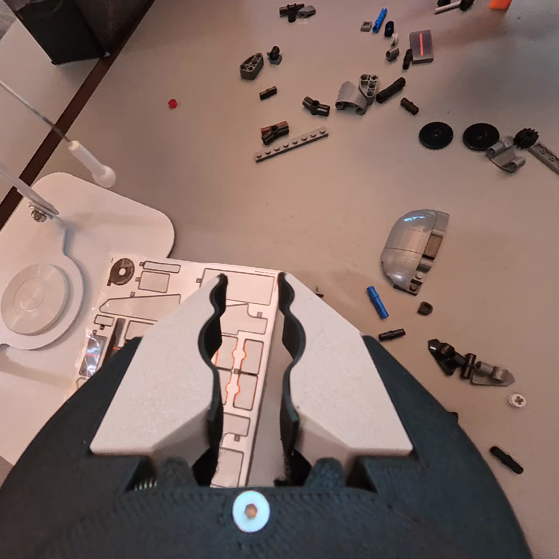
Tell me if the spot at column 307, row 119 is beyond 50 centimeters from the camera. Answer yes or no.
no

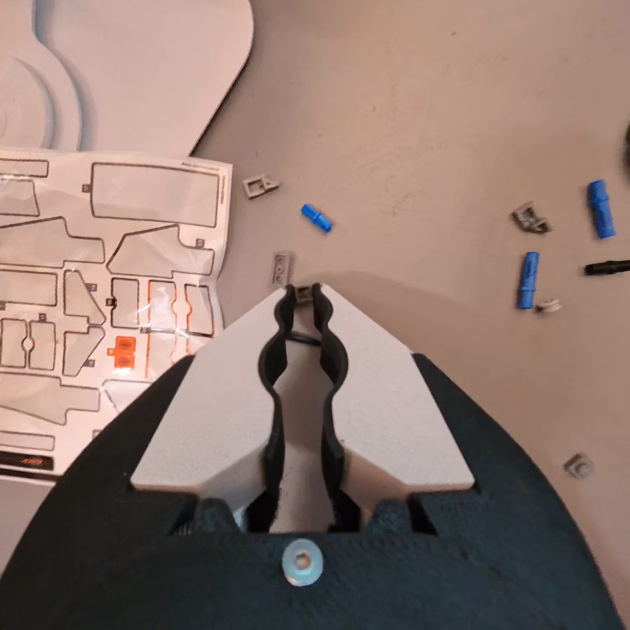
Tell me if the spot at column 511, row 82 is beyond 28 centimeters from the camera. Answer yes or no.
no

